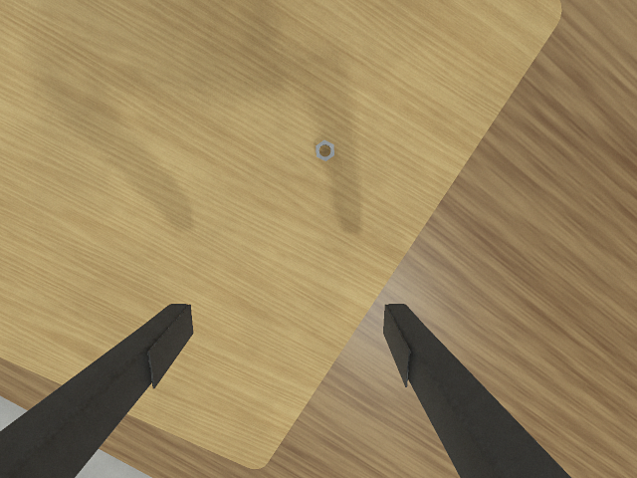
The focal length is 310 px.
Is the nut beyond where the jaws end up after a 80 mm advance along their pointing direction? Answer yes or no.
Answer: no
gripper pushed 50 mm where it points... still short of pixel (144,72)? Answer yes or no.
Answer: yes
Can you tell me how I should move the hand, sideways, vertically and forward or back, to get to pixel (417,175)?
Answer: 69 mm right; 56 mm up; 57 mm forward
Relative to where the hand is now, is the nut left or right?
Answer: right
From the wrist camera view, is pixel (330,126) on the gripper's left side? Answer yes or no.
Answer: no
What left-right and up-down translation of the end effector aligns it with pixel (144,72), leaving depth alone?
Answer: 77 mm left; 109 mm up
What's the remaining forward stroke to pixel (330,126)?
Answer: 59 mm
